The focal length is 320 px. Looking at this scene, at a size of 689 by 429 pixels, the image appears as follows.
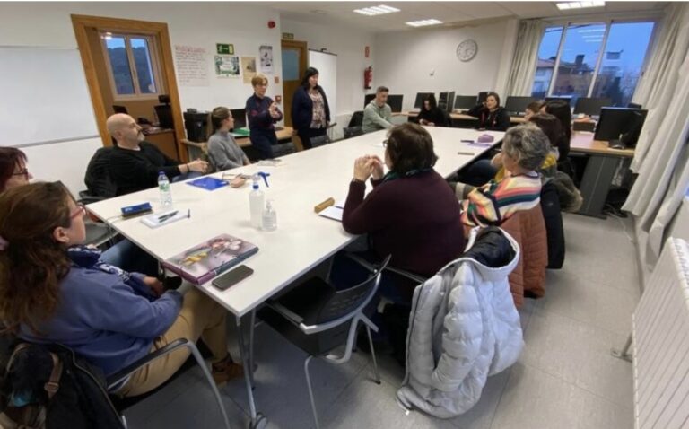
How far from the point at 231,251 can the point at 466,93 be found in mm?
7589

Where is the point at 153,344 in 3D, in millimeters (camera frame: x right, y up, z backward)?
(-640, -435, -1081)

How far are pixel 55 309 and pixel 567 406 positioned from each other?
2004 mm

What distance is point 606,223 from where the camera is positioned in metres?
3.42

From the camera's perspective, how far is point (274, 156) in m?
3.47

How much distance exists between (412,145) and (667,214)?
6.14ft

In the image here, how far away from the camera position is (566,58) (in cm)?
637

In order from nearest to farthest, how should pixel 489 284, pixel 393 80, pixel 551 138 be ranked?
pixel 489 284 < pixel 551 138 < pixel 393 80

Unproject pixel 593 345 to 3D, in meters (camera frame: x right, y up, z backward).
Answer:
(1.42, -0.75, -1.84)

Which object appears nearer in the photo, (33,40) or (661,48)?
(33,40)

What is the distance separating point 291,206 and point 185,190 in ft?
2.43

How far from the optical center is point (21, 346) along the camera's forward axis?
0.76 meters

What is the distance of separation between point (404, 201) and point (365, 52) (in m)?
8.08

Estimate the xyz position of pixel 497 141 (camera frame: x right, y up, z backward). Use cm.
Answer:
(177, 85, -373)

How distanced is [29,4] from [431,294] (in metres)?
4.72

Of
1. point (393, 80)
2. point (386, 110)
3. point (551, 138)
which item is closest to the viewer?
point (551, 138)

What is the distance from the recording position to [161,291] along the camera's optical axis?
1379 millimetres

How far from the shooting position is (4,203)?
2.69 feet

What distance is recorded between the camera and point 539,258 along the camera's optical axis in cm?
191

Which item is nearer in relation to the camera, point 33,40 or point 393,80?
point 33,40

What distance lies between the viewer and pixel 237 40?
199 inches

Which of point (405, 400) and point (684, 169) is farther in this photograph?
point (684, 169)

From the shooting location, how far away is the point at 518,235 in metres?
1.72
